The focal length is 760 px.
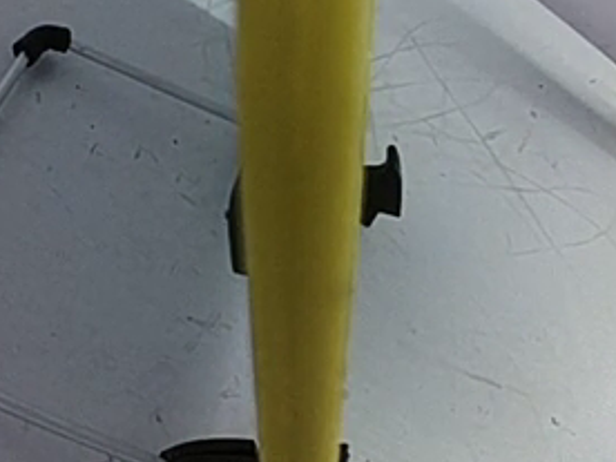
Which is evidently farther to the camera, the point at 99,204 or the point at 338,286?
the point at 99,204

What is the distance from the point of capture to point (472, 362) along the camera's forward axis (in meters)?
0.33

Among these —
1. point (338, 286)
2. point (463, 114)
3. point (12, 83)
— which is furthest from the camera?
point (463, 114)

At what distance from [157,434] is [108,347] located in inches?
1.27

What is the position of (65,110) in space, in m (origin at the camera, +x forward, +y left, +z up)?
(0.284, 0.095, 0.045)

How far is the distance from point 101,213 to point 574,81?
47.1 cm

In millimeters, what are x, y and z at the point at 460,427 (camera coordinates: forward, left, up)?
(301, -61, -81)

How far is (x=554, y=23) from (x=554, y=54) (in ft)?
0.24

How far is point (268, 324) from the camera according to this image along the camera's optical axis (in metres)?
0.05

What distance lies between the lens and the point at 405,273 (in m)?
0.34

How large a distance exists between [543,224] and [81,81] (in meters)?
0.27

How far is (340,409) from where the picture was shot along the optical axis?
0.06m

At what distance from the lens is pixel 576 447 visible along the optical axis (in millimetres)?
329

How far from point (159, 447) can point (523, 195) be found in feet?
0.95

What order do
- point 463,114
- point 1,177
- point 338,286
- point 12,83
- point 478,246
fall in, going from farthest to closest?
point 463,114, point 478,246, point 12,83, point 1,177, point 338,286

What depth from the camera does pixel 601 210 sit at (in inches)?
19.17

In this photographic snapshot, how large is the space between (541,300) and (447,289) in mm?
68

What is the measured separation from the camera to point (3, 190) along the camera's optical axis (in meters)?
0.25

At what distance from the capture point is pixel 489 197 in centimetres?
41.8

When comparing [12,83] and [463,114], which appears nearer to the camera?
[12,83]

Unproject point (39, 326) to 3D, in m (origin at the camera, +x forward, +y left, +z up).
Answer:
(0.227, 0.083, -0.032)

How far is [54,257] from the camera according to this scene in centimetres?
24.5

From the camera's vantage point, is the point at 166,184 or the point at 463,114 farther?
the point at 463,114
